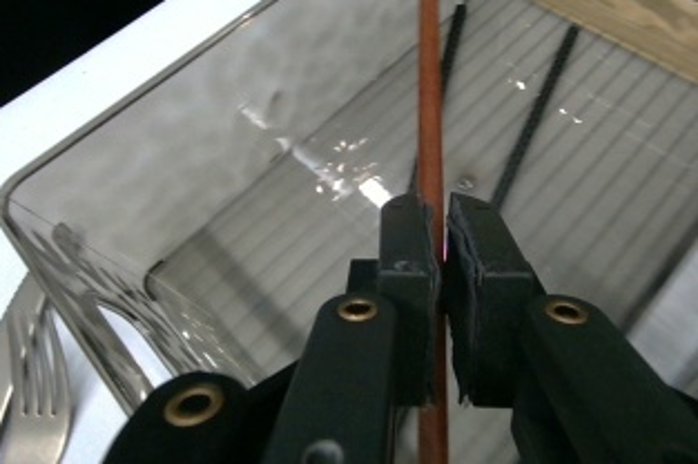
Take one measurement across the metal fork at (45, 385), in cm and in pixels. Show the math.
Actual size ≈ 2.1 cm
Edges: (13, 384), (69, 387)
Size in the image = √((69 − 13)² + (387 − 384)²) = 56 px
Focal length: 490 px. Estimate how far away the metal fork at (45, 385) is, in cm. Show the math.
Distance from the camera = focal length × actual size / size in the image = 490 × 2.1 / 56 = 18.4 cm
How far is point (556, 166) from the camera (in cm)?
21.2
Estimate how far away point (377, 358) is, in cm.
5.9
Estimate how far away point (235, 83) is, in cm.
18.5
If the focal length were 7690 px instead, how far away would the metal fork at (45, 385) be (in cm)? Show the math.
Distance from the camera = focal length × actual size / size in the image = 7690 × 2.1 / 56 = 288.4 cm
